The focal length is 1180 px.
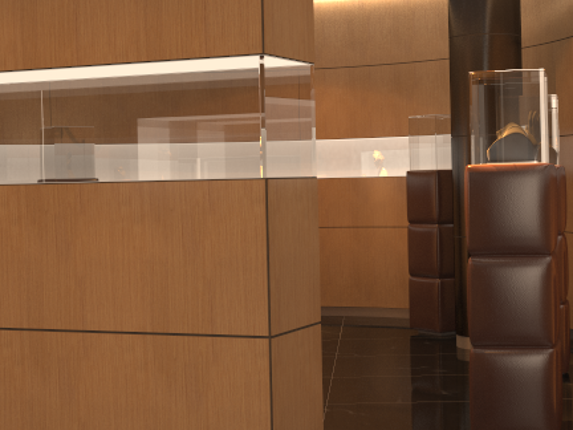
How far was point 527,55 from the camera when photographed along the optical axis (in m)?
10.6

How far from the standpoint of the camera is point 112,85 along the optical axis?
4.07m

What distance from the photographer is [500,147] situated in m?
6.23

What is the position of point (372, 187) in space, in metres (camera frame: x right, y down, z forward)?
(0.88, -0.28, 12.11)

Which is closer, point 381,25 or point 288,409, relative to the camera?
point 288,409

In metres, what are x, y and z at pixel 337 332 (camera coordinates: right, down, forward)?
(0.48, 1.10, 11.06)

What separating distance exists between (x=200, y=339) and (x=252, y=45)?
0.98 metres

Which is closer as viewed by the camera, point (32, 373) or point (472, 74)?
point (32, 373)

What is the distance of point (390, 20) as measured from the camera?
11914 mm

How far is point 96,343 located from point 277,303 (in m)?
0.69

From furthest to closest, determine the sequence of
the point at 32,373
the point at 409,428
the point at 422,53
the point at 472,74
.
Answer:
the point at 422,53 > the point at 409,428 > the point at 472,74 > the point at 32,373

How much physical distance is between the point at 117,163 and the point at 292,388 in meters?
0.97

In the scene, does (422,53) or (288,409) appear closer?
(288,409)

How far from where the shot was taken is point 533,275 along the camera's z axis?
20.2 ft

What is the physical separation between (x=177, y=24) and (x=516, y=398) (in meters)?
3.20

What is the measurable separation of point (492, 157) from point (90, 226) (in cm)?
279

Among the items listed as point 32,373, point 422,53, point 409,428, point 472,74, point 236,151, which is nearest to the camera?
point 236,151

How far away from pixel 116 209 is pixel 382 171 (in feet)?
26.7

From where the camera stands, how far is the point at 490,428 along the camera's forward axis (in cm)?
626

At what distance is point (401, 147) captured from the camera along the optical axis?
1191 cm

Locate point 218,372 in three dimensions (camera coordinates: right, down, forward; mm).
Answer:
(-223, 518, 3927)

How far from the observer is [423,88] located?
11.7 metres

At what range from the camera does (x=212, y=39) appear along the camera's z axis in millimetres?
3890
